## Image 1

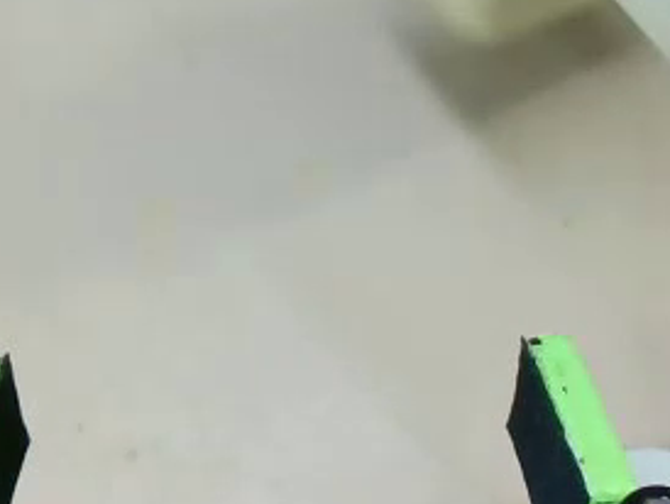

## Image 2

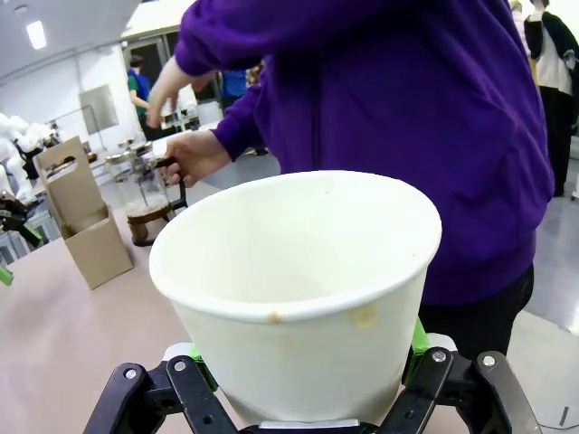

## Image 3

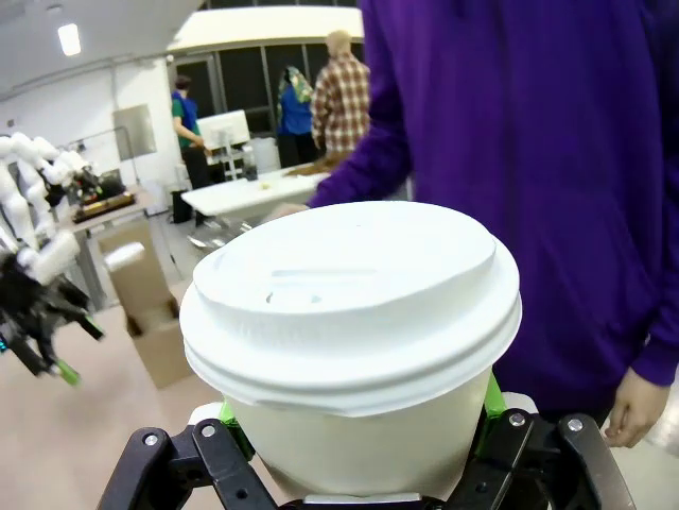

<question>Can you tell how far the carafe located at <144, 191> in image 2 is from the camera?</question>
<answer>~51.2 cm.</answer>
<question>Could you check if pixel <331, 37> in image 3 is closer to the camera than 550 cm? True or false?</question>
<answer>True.</answer>
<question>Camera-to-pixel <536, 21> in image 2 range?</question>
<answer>~169.1 cm.</answer>
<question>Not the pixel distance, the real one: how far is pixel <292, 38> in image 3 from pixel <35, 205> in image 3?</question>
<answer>~541.0 cm.</answer>
